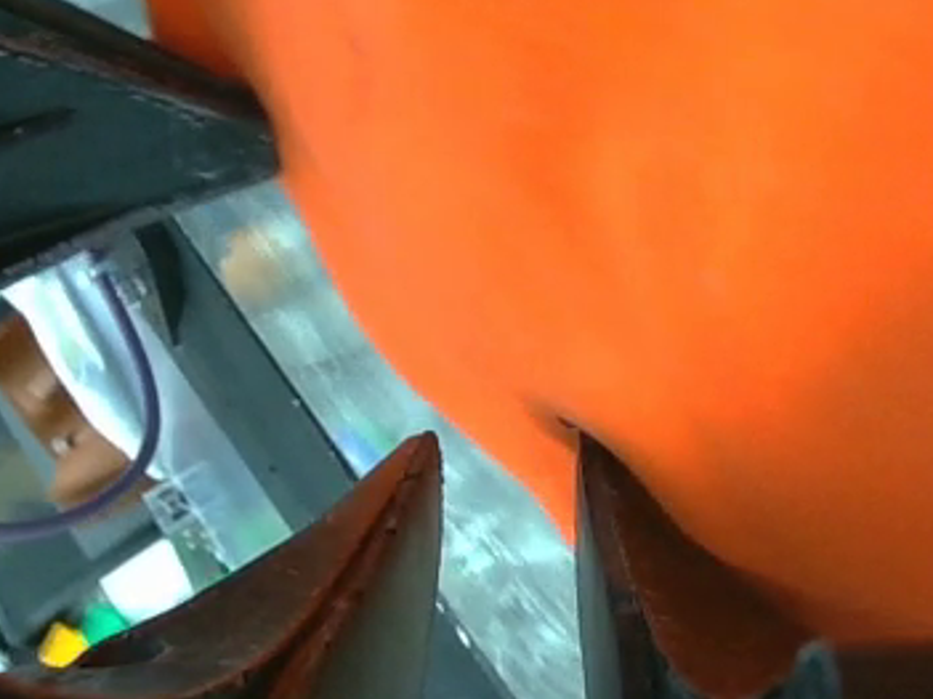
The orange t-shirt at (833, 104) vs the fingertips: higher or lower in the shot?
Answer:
higher
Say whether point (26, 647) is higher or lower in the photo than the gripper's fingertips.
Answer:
lower
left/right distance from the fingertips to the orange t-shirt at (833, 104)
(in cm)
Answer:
2.5 cm right
